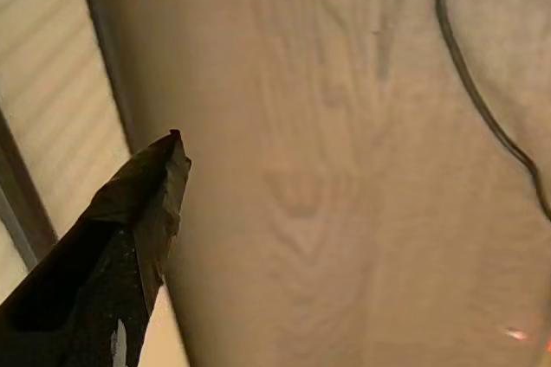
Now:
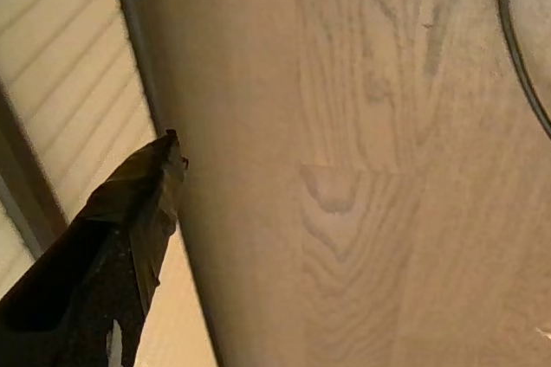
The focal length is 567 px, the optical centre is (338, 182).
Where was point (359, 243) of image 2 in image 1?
[326, 247]
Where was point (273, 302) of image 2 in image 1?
[245, 312]
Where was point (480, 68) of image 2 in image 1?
[427, 72]
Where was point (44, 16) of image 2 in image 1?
[19, 14]
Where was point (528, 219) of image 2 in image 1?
[482, 216]
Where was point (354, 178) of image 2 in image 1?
[317, 182]
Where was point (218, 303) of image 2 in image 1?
[191, 316]
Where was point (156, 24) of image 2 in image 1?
[125, 38]
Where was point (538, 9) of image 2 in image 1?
[475, 15]
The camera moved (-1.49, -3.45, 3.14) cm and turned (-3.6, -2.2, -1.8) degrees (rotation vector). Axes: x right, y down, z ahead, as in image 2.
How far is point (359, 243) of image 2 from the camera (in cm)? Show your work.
Match in image 1: (326, 247)
Lens distortion: small
With the camera's turn undone = (326, 247) rotated by (3.6, 2.2, 1.8) degrees = (346, 211)
Disparity in y = 211 − 243 = -32 px
Pixels from centre = 211 − 182 = 29 px
Depth = (focal length × move down − pixels from centre × move ahead) / disparity = (567 × (-3.45) − 29 × 3.14) / (-32) = (-1956.15 − 91.06) / (-32) = -2047.21 / (-32) = 64.0 cm
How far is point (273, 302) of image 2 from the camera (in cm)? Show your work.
Match in image 1: (245, 312)
Lens distortion: small
With the camera's turn undone = (245, 312) rotated by (3.6, 2.2, 1.8) degrees = (265, 272)
Disparity in y = 272 − 302 = -30 px
Pixels from centre = 272 − 182 = 90 px
Depth = (focal length × move down − pixels from centre × move ahead) / disparity = (567 × (-3.45) − 90 × 3.14) / (-30) = (-1956.15 − 282.6) / (-30) = -2238.75 / (-30) = 74.6 cm
